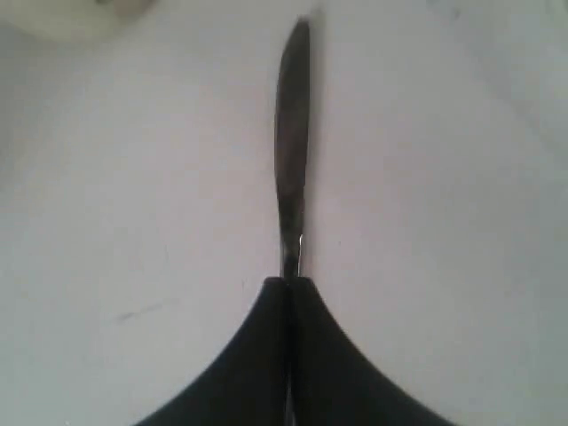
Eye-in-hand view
depth from camera for the spot at 497,300
No need to be exact.

Around 20cm.

Looking at this photo, what's the depth of the spot at 116,45? No need to be exact.

Around 24cm.

Is the spot at 551,320 more distant from the camera than 30cm?

No.

What's the range from the camera to the spot at 156,367? No need to be exact.

Around 23cm.

Camera distance of the spot at 32,374? No need to be exact.

Around 24cm.

